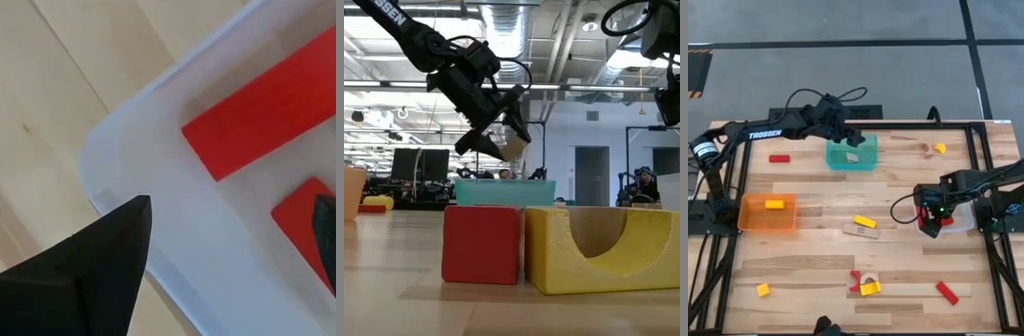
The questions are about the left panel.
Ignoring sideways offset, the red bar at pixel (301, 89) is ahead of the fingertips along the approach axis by 1.2 inches.
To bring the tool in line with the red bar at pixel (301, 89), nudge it right.
